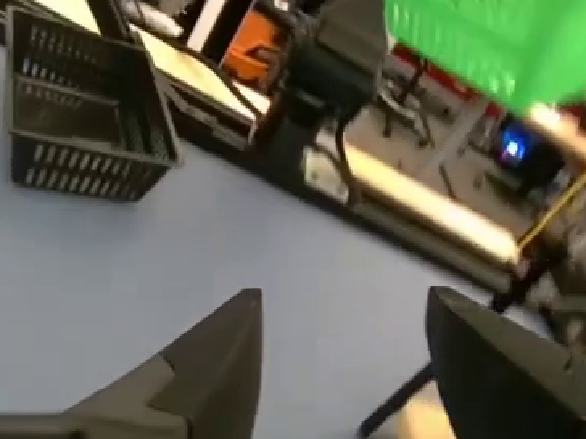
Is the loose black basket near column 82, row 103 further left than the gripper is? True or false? True
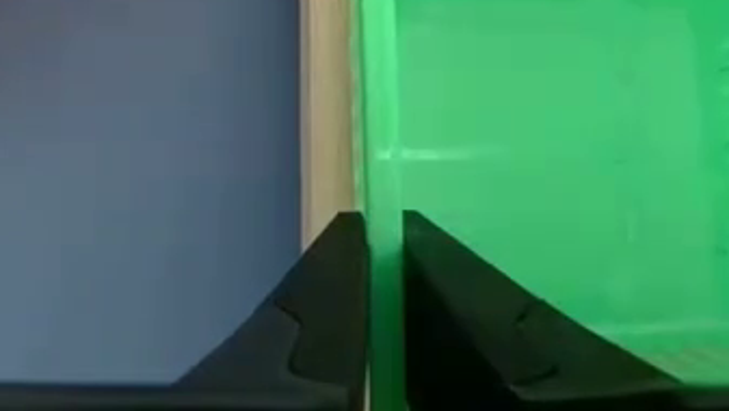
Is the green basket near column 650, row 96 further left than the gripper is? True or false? False
